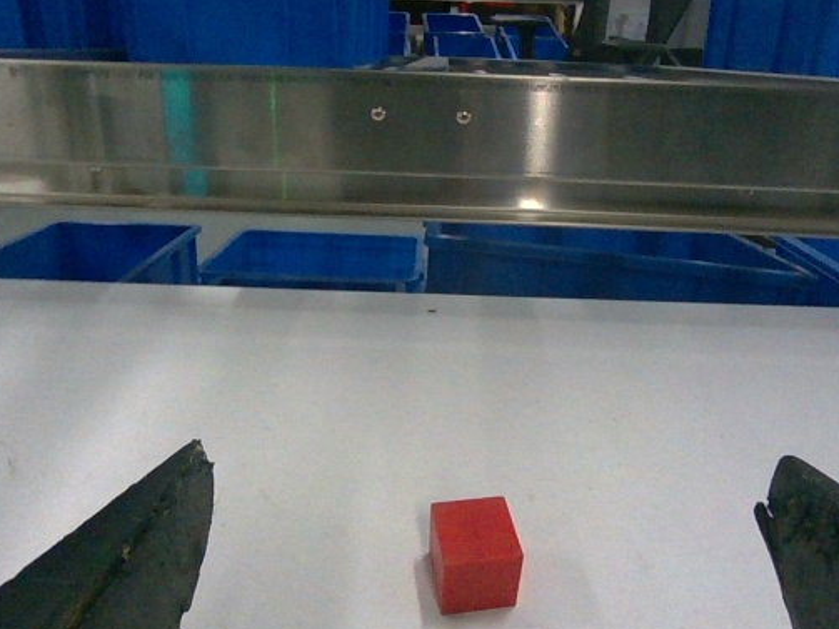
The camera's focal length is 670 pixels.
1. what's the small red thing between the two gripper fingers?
It's a plain red block sitting on the table.
2. Should the gripper go up or down in the onboard camera view so it's aimed squarely at the point at <477, 553>?
down
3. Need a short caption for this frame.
Gripper view of a tabletop workspace
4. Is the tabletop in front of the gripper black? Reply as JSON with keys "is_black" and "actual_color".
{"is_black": false, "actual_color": "white"}
5. After a 0.05 meters push forward along its pointing axis, is the end effector still shy of the point at <477, 553>?
yes
